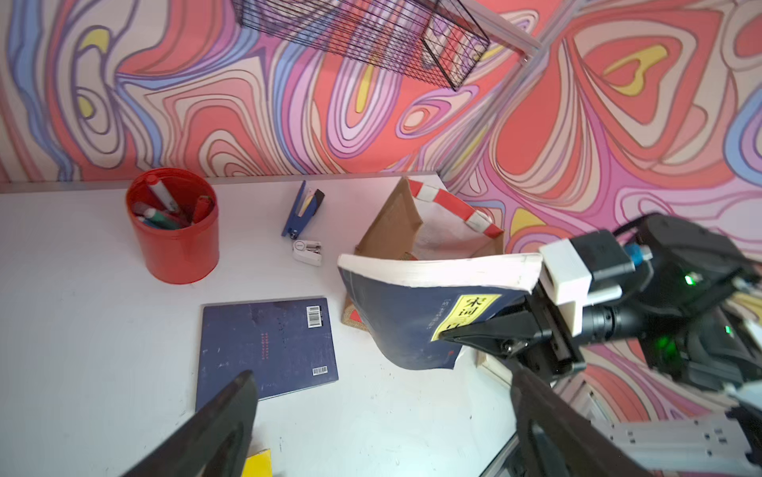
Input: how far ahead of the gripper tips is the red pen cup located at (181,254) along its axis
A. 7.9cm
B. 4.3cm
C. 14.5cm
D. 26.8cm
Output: D
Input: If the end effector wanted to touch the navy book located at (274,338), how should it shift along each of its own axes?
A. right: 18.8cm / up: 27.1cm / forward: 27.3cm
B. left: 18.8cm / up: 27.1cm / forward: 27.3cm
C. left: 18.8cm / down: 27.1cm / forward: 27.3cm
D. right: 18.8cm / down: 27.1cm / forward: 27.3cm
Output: C
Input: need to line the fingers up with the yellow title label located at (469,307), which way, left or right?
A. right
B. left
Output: A
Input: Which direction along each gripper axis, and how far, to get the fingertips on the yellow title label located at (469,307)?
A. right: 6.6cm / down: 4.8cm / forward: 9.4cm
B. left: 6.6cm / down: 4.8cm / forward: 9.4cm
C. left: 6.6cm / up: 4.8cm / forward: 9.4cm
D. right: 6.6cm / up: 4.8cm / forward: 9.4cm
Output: A
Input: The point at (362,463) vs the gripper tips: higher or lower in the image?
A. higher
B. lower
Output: B
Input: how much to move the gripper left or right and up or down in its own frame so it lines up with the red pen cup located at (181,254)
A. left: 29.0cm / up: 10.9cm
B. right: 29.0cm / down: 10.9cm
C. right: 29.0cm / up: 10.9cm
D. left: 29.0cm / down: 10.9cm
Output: D
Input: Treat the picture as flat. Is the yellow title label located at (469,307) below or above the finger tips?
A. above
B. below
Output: A
